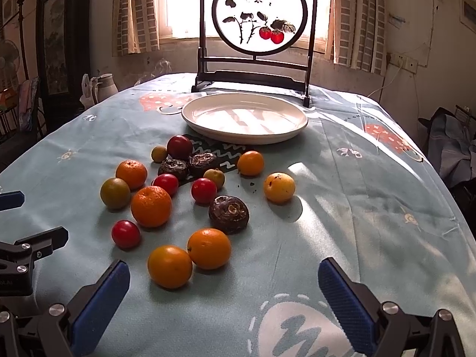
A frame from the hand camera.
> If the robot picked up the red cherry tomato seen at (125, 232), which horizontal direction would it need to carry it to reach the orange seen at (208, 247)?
Right
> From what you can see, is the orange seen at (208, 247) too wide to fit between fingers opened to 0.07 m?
Nope
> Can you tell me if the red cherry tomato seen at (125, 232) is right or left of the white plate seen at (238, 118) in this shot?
Left
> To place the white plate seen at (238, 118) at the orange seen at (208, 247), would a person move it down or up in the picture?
Down
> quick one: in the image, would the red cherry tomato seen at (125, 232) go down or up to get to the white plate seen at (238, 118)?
Up
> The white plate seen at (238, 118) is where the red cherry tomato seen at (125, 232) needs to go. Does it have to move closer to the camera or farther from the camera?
Farther
